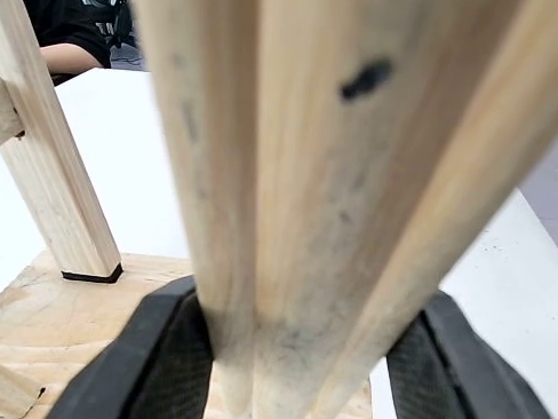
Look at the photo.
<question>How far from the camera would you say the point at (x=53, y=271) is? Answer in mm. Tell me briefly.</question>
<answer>Depth: 236mm.</answer>
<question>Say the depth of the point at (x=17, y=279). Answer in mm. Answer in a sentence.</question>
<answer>The camera is 232mm from the point at (x=17, y=279).</answer>
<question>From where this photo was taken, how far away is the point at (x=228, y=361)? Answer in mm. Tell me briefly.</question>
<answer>84mm, roughly.</answer>
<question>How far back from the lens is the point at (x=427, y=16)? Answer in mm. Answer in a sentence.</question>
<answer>The point at (x=427, y=16) sits about 37mm away.</answer>
